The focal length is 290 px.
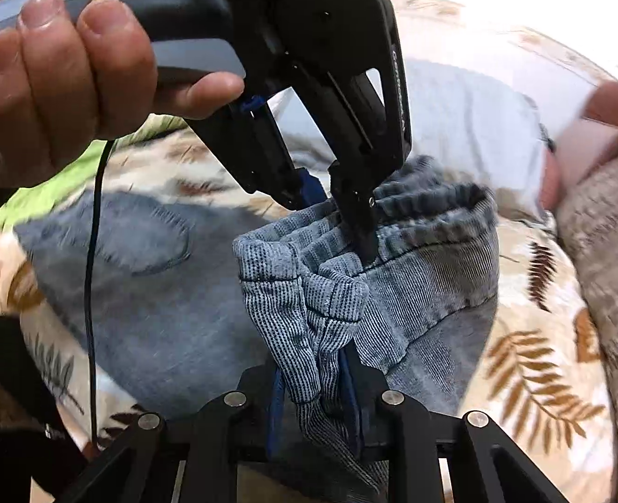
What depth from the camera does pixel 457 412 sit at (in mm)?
162

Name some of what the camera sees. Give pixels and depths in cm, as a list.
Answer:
- blanket (535,368): 19.2 cm

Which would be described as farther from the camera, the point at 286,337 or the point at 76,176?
the point at 76,176

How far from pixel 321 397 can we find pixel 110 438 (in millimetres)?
170

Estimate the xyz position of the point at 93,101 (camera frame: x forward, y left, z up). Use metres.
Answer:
(0.057, 0.061, 0.044)

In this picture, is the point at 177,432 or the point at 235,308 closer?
the point at 177,432

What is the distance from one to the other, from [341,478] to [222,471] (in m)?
0.114

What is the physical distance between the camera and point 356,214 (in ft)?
0.477

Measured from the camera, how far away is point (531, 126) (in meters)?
0.493

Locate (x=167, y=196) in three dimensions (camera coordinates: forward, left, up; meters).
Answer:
(0.425, 0.232, 0.093)

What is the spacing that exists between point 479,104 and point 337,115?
60.3 centimetres

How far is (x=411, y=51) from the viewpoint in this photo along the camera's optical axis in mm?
730

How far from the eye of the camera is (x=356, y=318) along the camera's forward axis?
0.350 feet

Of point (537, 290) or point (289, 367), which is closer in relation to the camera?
point (289, 367)

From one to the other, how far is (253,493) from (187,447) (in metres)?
0.113

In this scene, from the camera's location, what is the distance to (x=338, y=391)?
0.319 feet

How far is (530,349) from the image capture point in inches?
8.42

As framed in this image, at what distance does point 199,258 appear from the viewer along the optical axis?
0.264m
